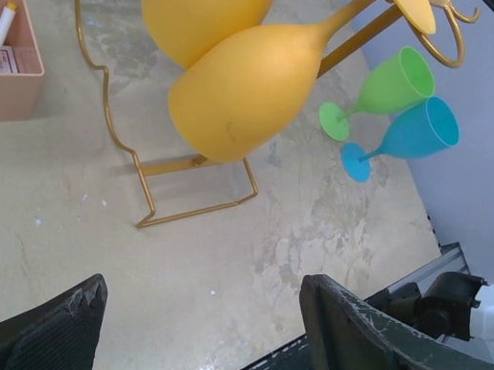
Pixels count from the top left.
How deep is the gold looped hook seen at (447, 8) relative to the fingertips, in the gripper's pointing direction? Tell me briefly.
Answer:
Approximately 21.6 cm.
Where's the gold looped hook seen at (447, 8) relative to the claw, left or right? Tell me briefly.
Answer:
The gold looped hook seen at (447, 8)? right.
